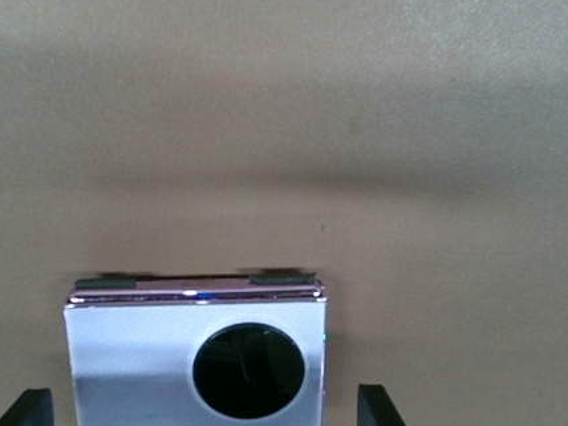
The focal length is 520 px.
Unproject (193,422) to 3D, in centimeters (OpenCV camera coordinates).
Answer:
(-2.8, 6.3, 15.5)

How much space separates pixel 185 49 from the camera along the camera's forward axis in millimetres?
135

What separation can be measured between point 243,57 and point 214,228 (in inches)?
1.95

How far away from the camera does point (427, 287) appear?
0.17 m

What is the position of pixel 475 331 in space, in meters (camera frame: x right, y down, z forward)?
(0.061, 0.038, 0.171)

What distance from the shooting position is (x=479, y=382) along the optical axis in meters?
0.18

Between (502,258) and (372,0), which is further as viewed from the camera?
(502,258)

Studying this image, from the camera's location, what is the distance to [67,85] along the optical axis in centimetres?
13.3

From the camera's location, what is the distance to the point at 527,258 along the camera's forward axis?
165 mm

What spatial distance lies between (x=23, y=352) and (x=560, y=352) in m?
0.17

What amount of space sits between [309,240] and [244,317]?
3.0 centimetres

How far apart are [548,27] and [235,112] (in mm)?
89

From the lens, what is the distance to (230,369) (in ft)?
0.49

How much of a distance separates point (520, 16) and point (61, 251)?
0.14 meters

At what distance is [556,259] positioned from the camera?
166 millimetres

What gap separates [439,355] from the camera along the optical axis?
17.3 centimetres

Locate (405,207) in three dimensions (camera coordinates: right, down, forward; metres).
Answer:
(0.036, -0.002, 0.156)

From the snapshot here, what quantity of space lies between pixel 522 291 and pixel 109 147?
0.438 feet

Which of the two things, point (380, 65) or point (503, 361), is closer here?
point (380, 65)

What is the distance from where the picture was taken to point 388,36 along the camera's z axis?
0.461ft

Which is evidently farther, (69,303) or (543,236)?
(543,236)
